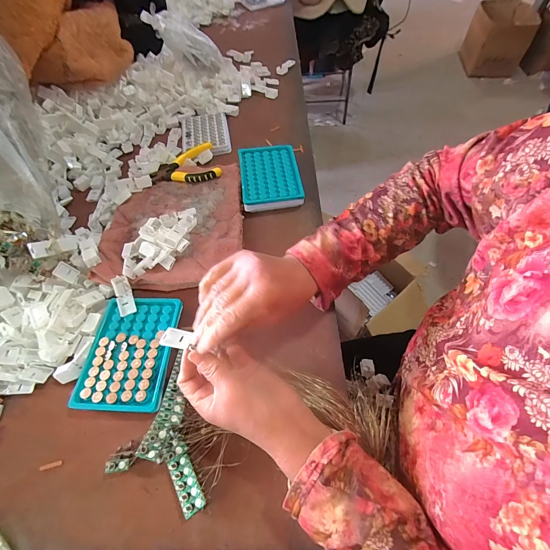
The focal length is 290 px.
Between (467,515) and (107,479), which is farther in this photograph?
(107,479)

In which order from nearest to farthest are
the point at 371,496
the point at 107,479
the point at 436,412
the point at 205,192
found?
the point at 371,496, the point at 436,412, the point at 107,479, the point at 205,192

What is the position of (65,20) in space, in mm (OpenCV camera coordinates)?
(-374, -455, 525)

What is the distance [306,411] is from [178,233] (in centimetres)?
29.0

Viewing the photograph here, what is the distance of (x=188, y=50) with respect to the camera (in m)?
0.588

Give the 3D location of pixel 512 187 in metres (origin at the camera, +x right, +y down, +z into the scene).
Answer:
(0.193, -0.071, 0.240)

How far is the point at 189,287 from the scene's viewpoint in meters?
0.402

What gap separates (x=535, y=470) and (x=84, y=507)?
0.361 m

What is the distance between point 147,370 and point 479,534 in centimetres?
30.9

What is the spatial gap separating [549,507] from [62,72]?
0.791 meters

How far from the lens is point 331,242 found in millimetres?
317

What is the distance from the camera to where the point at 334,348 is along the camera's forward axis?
349mm

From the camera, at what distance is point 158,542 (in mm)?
261

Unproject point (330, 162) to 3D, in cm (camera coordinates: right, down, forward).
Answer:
(31.3, -63.5, 165.7)

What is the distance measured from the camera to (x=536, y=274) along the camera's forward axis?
0.686ft

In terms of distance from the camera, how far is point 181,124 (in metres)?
0.620

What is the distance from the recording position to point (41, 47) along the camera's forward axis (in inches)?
18.77

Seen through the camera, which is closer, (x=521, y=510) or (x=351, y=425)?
(x=521, y=510)

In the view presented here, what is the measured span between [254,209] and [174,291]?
17.5 cm

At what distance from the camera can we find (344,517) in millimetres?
218

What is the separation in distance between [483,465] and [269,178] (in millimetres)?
428

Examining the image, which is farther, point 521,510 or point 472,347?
point 472,347

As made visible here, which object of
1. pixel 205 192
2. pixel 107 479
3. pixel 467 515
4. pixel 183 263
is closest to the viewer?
pixel 467 515
